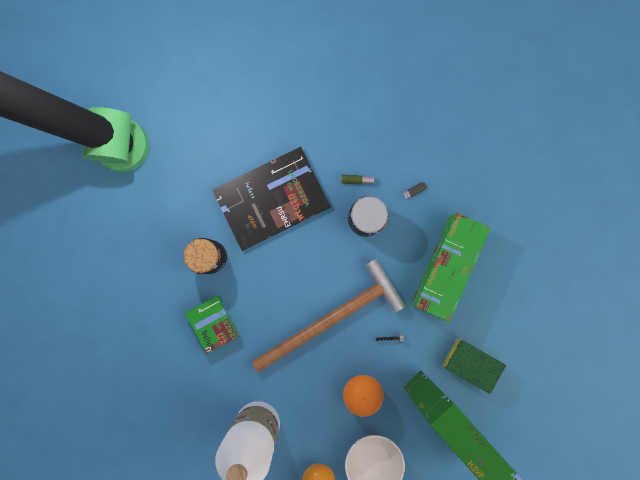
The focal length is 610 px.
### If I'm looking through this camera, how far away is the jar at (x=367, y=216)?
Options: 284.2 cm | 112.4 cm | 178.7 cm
112.4 cm

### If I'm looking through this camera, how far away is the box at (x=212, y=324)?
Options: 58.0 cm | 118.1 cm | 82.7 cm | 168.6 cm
118.1 cm

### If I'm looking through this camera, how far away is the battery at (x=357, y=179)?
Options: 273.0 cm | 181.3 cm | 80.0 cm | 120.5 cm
120.5 cm

